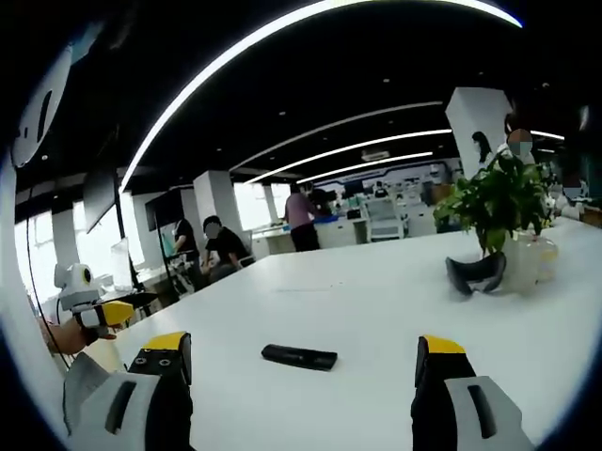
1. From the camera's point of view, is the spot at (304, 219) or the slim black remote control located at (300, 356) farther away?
spot at (304, 219)
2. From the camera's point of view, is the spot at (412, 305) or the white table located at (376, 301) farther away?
white table located at (376, 301)
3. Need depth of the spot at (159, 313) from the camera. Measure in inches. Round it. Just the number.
25
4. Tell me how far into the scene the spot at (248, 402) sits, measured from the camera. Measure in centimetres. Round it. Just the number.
23
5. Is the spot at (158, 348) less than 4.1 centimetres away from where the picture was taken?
no
